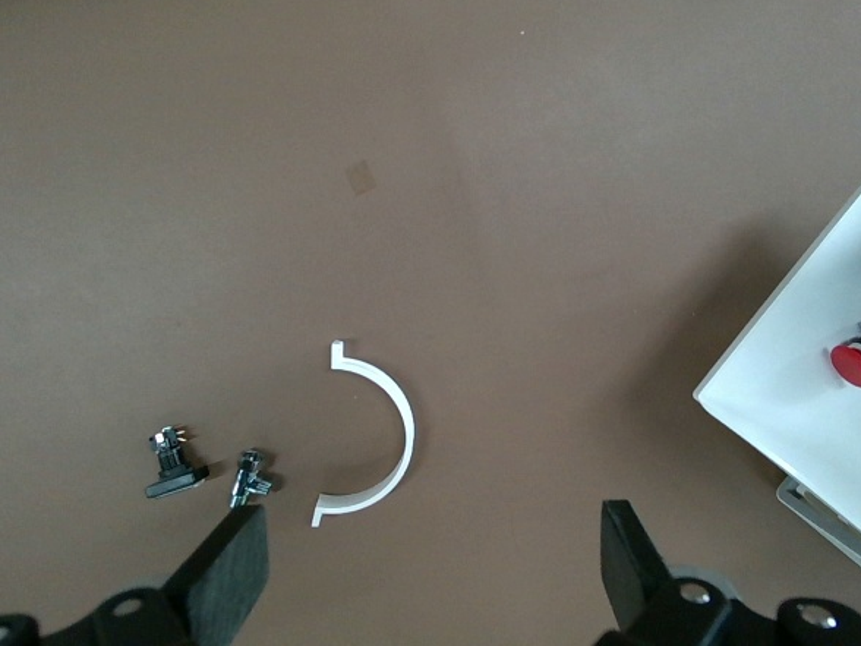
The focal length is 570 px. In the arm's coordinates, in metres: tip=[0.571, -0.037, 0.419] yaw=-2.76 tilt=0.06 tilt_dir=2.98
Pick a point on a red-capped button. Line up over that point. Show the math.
Red-capped button: at (854, 366)
Going straight down, the gripper lands at: (443, 312)
Gap right in the picture ≈ 0.327 m
Gap up in the picture ≈ -0.031 m
Picture right, in the arm's axes = (cos(yaw), sin(yaw)) = (cos(-2.76), sin(-2.76)) = (-0.928, -0.372)
Picture up, in the arm's axes = (-sin(yaw), cos(yaw)) = (0.372, -0.928)
Move = gap right * picture right + gap up * picture up = 0.327 * (-0.928, -0.372) + (-0.031) * (0.372, -0.928) = (-0.315, -0.093) m
Target = tip + move = (0.571, -0.037) + (-0.315, -0.093) = (0.256, -0.130) m
Length of the move = sqrt((-0.315)^2 + (-0.093)^2) = 0.328 m
Lined up already (within 0.02 m)? 0.328 >= 0.02, so no
